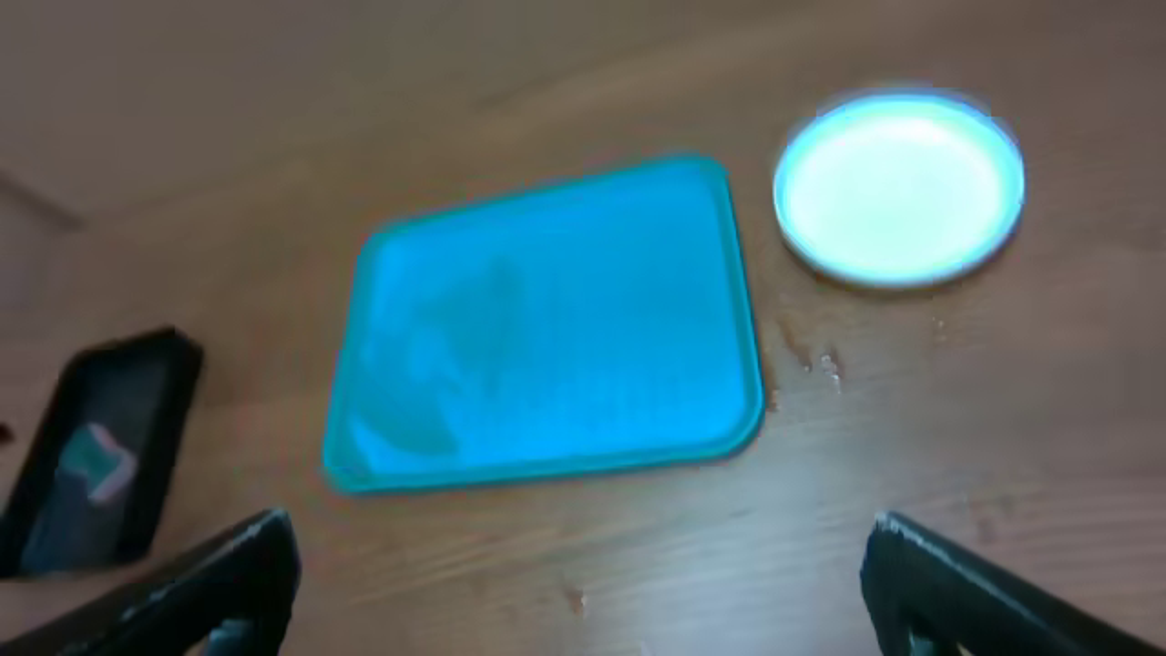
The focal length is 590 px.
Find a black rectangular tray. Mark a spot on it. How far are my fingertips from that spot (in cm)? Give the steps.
Where the fingertips would meet: pixel (576, 542), depth ≈ 9.5 cm
Black rectangular tray: pixel (128, 381), depth ≈ 73.4 cm
Ahead = object depth - fingertip depth = 73.4 - 9.5 = 63.9 cm
Right of the fingertips ≈ -56.3 cm
Down from the fingertips ≈ 3.6 cm
Distance = √(ahead² + right² + down²) = √(63.9² + (-56.3)² + 3.6²) = 85.2 cm
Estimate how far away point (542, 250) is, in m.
0.612
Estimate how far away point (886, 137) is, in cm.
52.9
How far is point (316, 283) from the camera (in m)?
0.712
